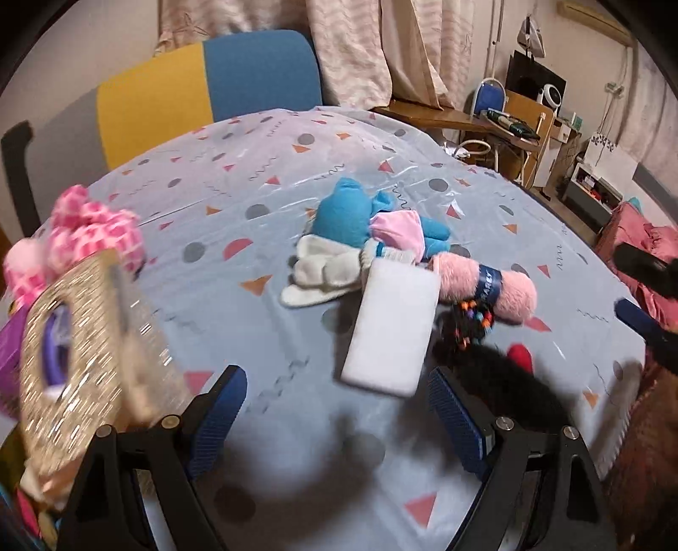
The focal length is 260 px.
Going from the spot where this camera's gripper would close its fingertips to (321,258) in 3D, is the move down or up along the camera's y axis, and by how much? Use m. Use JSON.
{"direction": "up", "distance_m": 0.069}

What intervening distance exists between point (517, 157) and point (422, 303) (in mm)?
1920

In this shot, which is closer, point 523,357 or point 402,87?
point 523,357

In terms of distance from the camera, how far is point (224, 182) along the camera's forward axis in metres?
0.382

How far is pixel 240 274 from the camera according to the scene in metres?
0.260

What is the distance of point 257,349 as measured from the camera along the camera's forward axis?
209 mm

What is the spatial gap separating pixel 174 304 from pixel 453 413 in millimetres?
260

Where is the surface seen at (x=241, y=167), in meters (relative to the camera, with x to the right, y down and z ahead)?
(-0.168, -0.227, 0.399)

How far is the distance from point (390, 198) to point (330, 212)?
0.078 m

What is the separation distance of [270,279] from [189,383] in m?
0.129

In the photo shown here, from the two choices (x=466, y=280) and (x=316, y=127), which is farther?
(x=316, y=127)

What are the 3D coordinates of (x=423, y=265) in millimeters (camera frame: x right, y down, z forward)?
(98, -35, 281)

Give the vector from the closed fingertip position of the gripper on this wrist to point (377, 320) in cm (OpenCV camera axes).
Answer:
(3.0, -1.7, 5.7)

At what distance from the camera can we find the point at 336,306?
241mm

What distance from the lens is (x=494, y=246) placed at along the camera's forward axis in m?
0.306

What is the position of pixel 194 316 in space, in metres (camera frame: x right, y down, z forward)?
(-0.137, 0.020, 0.226)

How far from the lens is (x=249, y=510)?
4.95 inches

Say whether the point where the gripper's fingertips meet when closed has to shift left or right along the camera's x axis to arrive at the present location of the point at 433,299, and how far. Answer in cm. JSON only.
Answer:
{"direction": "right", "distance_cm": 7.3}

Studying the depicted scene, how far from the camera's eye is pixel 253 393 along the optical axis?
0.185 meters

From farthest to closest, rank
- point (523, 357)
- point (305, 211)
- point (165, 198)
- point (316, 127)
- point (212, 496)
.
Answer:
point (316, 127) → point (165, 198) → point (305, 211) → point (523, 357) → point (212, 496)

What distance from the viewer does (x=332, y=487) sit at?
142 mm

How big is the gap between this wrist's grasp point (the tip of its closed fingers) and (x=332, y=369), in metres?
0.074

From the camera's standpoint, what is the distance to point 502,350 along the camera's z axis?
0.688ft

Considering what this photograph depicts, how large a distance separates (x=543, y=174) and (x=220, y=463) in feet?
7.857

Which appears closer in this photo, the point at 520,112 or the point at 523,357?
the point at 523,357

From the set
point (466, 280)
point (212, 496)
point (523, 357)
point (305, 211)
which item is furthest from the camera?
point (305, 211)

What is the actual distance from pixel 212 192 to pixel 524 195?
61.2cm
